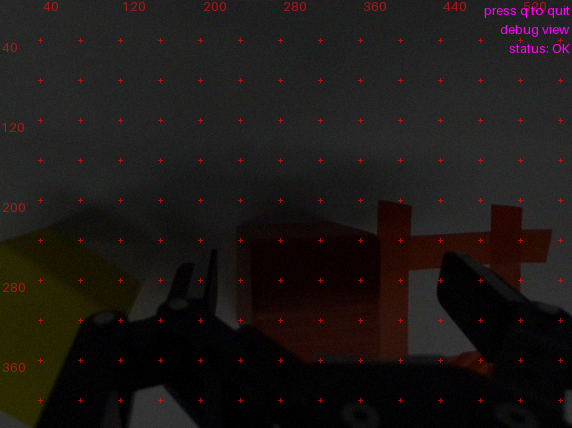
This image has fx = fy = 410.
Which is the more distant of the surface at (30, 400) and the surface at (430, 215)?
the surface at (430, 215)
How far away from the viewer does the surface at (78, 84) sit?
about 0.172 metres
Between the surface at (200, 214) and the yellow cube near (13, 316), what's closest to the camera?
the yellow cube near (13, 316)
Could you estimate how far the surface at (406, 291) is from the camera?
about 0.218 metres
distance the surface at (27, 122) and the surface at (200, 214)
about 0.086 metres
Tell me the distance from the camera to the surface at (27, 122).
about 0.168 metres
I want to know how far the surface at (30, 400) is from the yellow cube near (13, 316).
about 0.030 metres
